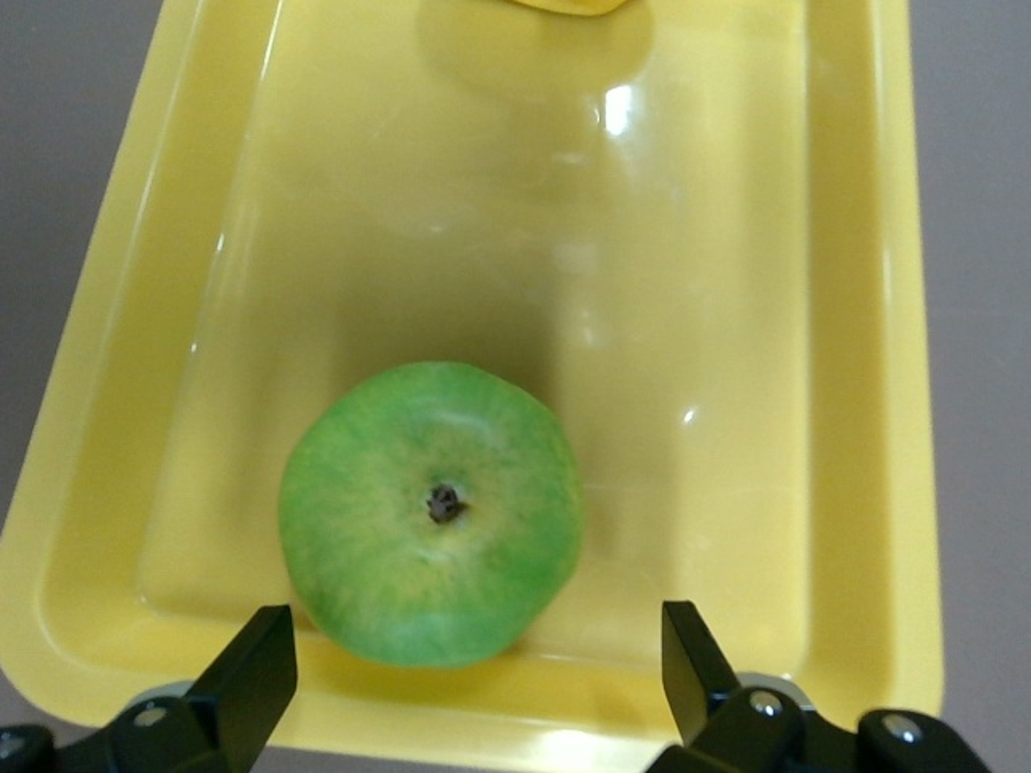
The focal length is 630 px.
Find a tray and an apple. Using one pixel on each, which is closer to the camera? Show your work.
Tray: at (641, 210), depth: about 23.0 cm
Apple: at (430, 495), depth: about 13.9 cm
Compare the depths: 13.9 < 23.0
Closer: apple
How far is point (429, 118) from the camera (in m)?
0.238
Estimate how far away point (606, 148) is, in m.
0.237
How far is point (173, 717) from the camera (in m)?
0.104
